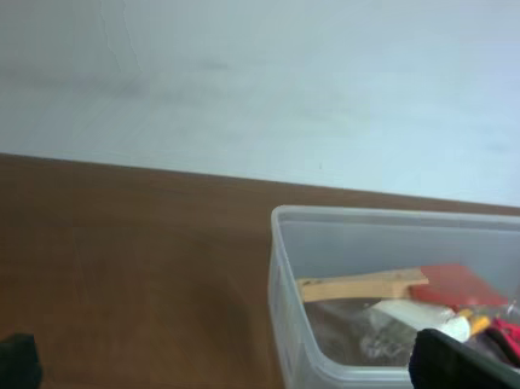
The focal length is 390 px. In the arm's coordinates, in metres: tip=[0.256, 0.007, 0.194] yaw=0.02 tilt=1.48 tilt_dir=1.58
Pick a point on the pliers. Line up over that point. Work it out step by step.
Pliers: pixel (506, 334)
Where the gripper would land: below the image
Offset right in the image ≈ 0.293 m
Offset up in the image ≈ 0.200 m
Image right, in the arm's axes = (cos(yaw), sin(yaw)) = (cos(0.02), sin(0.02)) = (1.000, 0.020)
Image up, in the arm's axes = (-sin(yaw), cos(yaw)) = (-0.020, 1.000)
Move = offset right · image right + offset up · image up = 0.293 · (1.000, 0.020) + 0.200 · (-0.020, 1.000) = (0.289, 0.206) m
Target = tip + move = (0.256, 0.007) + (0.289, 0.206) = (0.545, 0.213) m
Length of the move = √(0.289² + 0.206²) = 0.355 m
Already lined up (within 0.02 m)? 0.355 ≥ 0.02, so no
